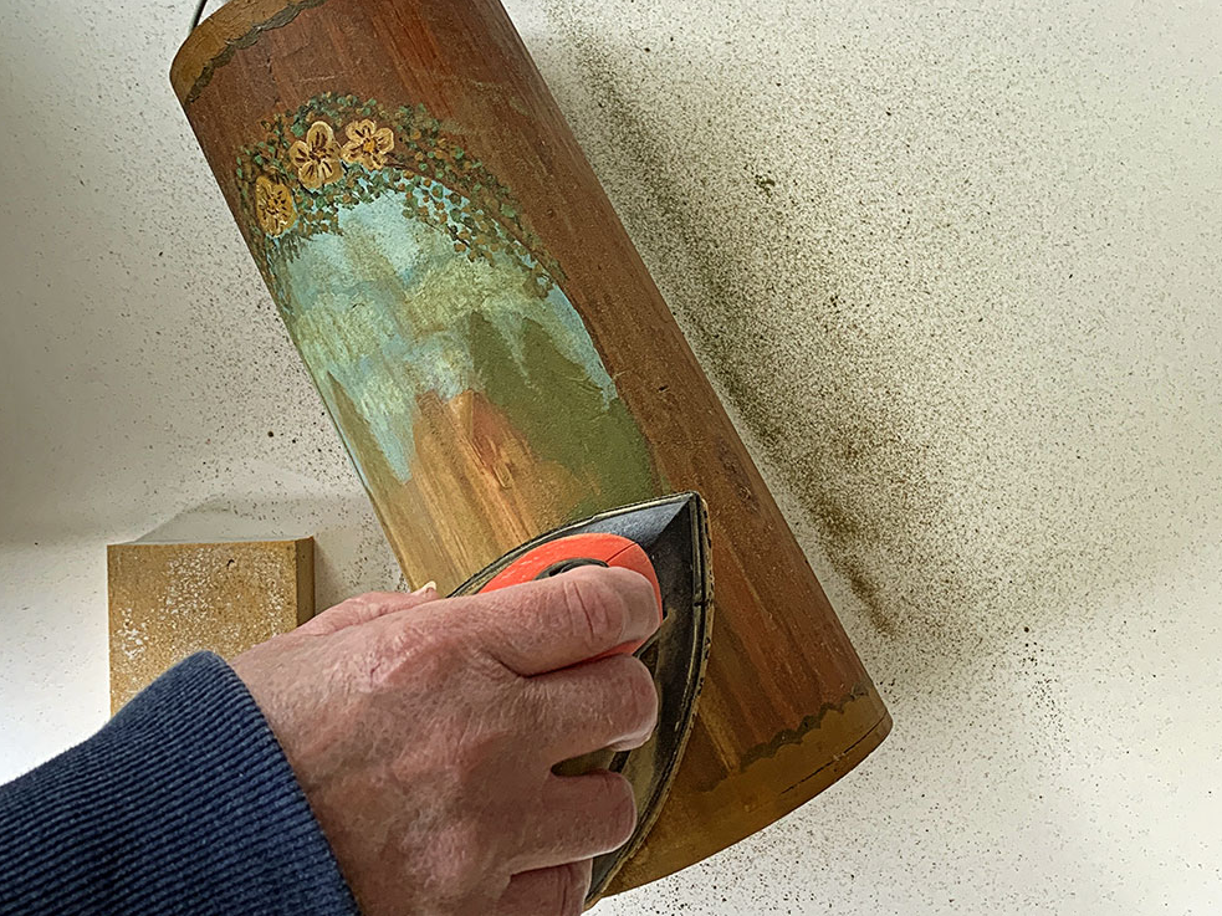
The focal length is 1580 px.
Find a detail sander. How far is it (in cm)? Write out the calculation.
Location: (664, 654)
Edge pixels: (599, 895), (625, 507)
Size in the image = sqrt((625 - 599)^2 + (895 - 507)^2) = 389 px
True size ≈ 9.9 cm
Distance = focal length * true size / size in the image = 1580 * 9.9 / 389 = 40.2 cm
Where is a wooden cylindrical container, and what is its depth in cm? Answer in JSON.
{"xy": [506, 336], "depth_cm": 47.7}
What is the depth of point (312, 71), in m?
0.488
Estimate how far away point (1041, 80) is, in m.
0.553
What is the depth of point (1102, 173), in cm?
54.7
